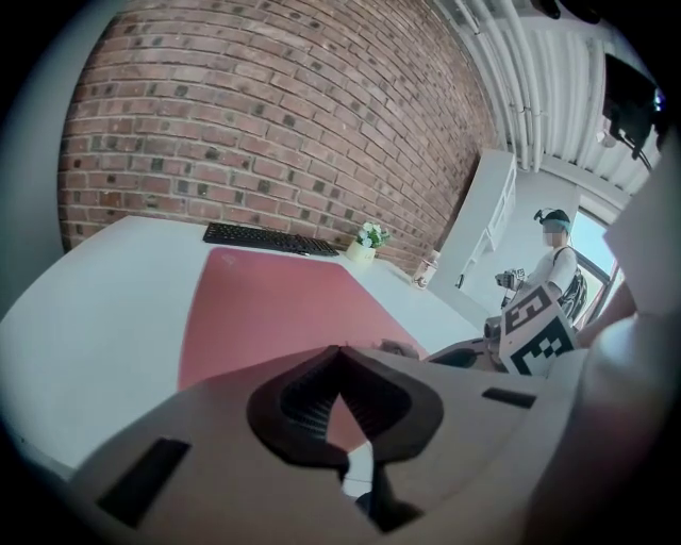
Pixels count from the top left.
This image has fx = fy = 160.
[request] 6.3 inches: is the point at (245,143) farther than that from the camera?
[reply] Yep
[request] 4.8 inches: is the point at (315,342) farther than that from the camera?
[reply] Yep
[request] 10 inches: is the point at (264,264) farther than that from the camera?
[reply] Yep
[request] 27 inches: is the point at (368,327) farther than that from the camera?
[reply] Nope
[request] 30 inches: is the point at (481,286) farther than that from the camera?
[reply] Yep
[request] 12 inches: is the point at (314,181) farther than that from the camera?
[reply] Yep
